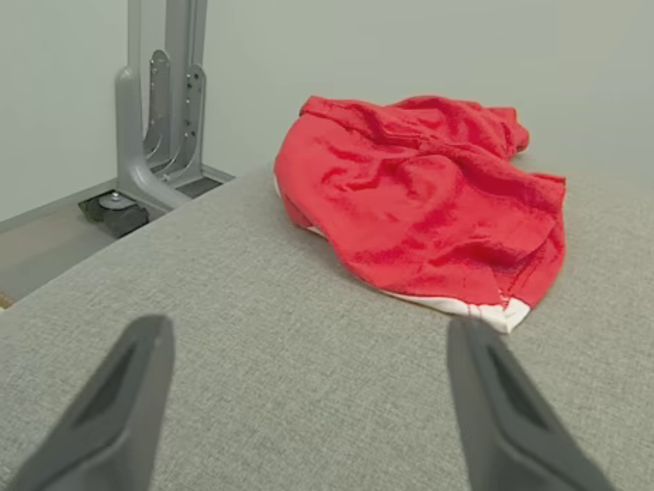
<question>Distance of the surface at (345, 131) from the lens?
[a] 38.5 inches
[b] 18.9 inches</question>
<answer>[b]</answer>
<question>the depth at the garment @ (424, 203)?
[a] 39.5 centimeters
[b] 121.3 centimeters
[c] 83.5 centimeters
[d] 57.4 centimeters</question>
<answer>[a]</answer>
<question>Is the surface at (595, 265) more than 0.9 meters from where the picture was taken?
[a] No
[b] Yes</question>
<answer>[a]</answer>
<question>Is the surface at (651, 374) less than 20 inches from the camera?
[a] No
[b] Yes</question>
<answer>[b]</answer>
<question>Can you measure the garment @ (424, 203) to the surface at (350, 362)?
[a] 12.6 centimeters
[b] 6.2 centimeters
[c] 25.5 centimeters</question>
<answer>[a]</answer>
